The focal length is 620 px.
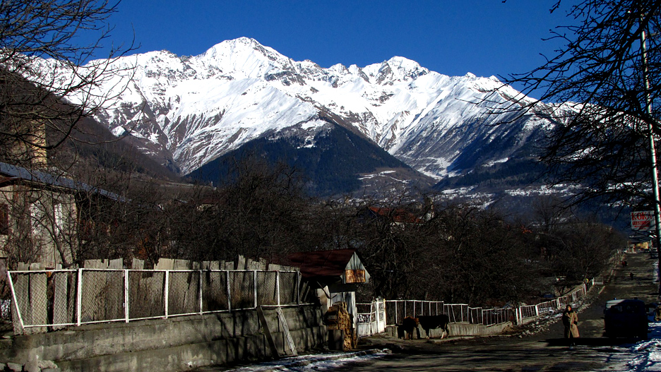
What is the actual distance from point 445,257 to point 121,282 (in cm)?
3224

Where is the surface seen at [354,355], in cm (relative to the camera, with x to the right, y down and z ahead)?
(67, 467, 1700)

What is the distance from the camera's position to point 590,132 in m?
9.95

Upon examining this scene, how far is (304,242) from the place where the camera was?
34.9 m

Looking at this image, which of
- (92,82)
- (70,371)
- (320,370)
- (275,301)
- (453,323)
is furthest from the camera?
(453,323)

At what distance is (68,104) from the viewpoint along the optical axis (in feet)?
26.7

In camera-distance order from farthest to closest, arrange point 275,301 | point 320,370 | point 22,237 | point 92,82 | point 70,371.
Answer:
point 22,237 > point 275,301 > point 320,370 > point 70,371 > point 92,82

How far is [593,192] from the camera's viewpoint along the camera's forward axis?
14.0m

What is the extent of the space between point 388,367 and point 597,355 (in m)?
6.21

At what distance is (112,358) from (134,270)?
1.79 m

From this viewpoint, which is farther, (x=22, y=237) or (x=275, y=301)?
(x=22, y=237)

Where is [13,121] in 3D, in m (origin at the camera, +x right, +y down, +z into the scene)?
(-3.92, -0.80, 7.64)

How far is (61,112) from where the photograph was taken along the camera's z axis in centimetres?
801

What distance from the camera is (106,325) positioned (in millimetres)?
10531

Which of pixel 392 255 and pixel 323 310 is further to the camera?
pixel 392 255

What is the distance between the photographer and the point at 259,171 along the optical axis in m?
35.7

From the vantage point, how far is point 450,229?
151 feet

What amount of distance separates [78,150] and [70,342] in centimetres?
319

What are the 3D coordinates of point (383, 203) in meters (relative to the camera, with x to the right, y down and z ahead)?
(3.34, 1.11, 38.66)

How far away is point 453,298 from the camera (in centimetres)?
4622

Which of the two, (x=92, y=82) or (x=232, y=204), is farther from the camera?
(x=232, y=204)

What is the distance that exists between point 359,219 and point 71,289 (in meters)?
29.9

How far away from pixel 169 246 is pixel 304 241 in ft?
30.2
